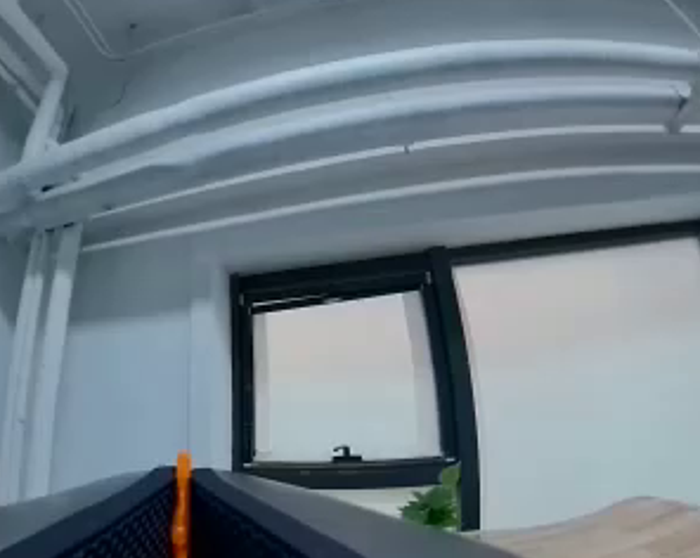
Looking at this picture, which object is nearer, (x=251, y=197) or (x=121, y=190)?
(x=121, y=190)

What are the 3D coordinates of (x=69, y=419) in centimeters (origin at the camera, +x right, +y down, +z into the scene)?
(-107.6, 58.2, 105.8)

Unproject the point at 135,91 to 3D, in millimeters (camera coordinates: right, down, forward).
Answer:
(-1019, -1024, 1518)

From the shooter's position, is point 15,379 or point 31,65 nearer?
point 15,379

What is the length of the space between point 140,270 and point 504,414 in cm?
156.5

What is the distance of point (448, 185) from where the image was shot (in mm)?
1421

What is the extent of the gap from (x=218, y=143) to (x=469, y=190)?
0.92m

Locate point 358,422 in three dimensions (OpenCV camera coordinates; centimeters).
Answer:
(5.6, 55.9, 140.9)

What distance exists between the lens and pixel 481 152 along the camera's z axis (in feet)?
4.58

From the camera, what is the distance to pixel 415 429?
1410 millimetres

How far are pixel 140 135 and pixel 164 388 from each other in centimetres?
88.9

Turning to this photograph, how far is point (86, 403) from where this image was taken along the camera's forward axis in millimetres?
1091

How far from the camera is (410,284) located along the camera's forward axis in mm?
1552

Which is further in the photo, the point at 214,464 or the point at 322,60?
the point at 322,60

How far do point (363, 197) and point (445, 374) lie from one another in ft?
2.43

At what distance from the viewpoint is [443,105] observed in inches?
44.54

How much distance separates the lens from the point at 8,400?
2.826 ft

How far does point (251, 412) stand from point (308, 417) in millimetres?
232

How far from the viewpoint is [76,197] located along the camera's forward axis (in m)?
1.06

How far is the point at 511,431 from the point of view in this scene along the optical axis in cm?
137.0

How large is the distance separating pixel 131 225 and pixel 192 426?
3.066 ft
